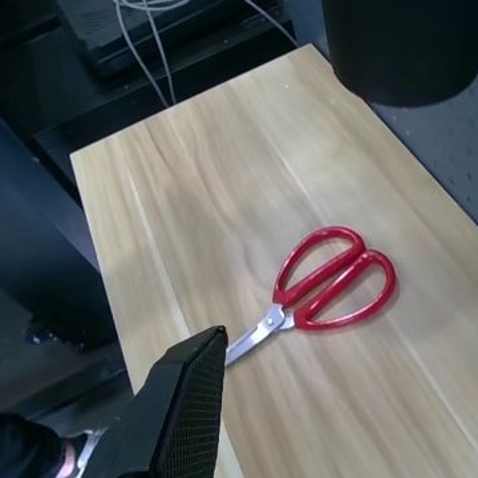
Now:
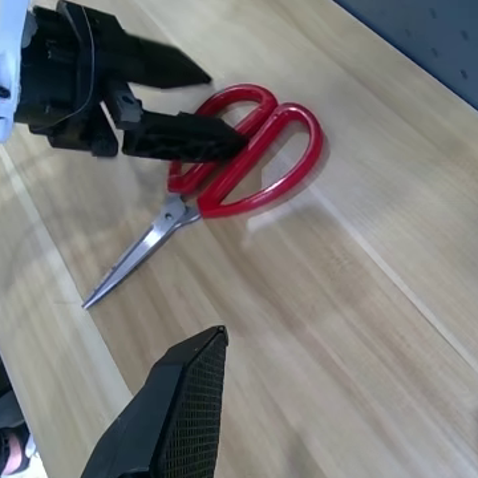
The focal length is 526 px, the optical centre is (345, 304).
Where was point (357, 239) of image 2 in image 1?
[411, 351]
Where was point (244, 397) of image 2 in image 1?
[313, 457]
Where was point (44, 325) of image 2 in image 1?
hidden
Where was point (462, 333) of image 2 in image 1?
out of view
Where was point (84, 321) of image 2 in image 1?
hidden
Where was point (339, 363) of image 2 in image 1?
[386, 443]
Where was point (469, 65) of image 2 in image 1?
out of view
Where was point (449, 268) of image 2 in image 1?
[476, 385]
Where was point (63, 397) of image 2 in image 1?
hidden
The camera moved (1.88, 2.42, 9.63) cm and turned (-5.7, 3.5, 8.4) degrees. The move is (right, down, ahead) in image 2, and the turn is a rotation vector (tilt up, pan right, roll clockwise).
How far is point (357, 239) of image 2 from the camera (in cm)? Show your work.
Match in image 1: (411, 351)
Lens distortion: small
With the camera's turn undone = (411, 351) rotated by (5.7, -3.5, -8.4) degrees = (381, 291)
Parallax in y = 291 - 239 = 52 px
Pixels from centre = 291 - 304 = -13 px
Depth = (focal length * move down - pixels from centre * move ahead) / parallax = (526 * 2.42 - (-13) * 9.63) / 52 = (1272.92 - (-125.19)) / 52 = 1398.11 / 52 = 26.9 cm
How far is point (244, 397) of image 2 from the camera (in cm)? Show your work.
Match in image 1: (313, 457)
Lens distortion: small
With the camera's turn undone = (313, 457) rotated by (5.7, -3.5, -8.4) degrees = (300, 408)
Parallax in x = 300 - 244 = 56 px
Pixels from centre = 300 - 345 = -45 px
Depth = (focal length * move right - pixels from centre * move ahead) / parallax = (526 * 1.88 - (-45) * 9.63) / 56 = (988.88 - (-433.35)) / 56 = 1422.23 / 56 = 25.4 cm
